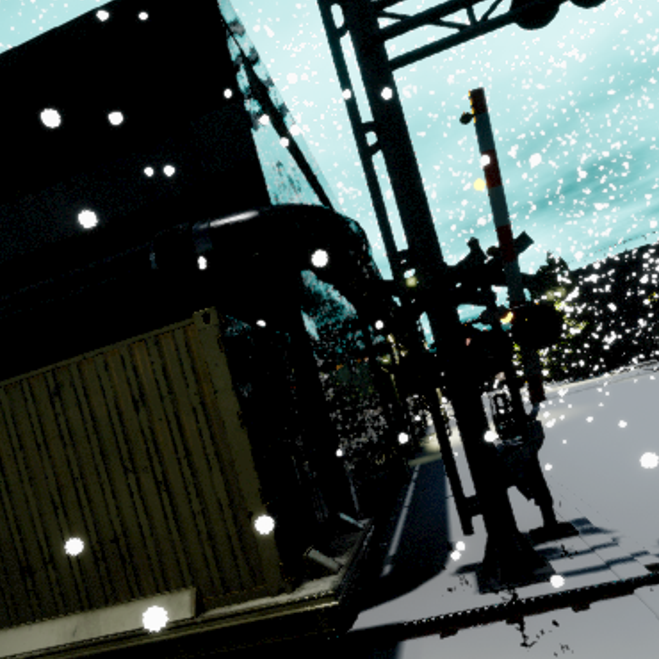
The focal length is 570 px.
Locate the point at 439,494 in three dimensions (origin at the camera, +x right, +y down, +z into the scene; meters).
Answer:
(3.12, 4.83, 15.86)

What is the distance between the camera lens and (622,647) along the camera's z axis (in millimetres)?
5083

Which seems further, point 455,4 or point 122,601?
point 455,4

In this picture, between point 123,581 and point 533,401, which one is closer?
point 123,581

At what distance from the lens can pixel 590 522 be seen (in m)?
9.32

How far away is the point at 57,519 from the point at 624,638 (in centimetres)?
572

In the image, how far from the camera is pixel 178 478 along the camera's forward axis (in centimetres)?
515

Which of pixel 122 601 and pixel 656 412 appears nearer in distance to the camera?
pixel 122 601

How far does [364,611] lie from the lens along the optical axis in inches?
309

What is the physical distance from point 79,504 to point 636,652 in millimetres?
5480

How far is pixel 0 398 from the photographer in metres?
5.55

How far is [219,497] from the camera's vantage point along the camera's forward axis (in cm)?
502

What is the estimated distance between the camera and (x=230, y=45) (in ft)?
35.5

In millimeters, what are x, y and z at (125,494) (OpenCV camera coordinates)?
(-1962, 1602, 5231)

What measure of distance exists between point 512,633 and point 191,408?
435cm

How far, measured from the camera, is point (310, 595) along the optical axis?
4561 mm

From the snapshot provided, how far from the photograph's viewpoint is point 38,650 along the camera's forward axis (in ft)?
16.4

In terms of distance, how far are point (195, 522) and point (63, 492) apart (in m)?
1.40

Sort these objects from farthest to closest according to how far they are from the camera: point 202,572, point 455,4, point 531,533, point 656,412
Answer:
1. point 656,412
2. point 531,533
3. point 455,4
4. point 202,572

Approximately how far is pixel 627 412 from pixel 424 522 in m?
16.7

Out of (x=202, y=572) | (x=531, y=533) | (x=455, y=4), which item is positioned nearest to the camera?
(x=202, y=572)

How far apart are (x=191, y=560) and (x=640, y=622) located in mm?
4595

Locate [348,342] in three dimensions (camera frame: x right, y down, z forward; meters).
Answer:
(0.50, 0.52, 16.32)
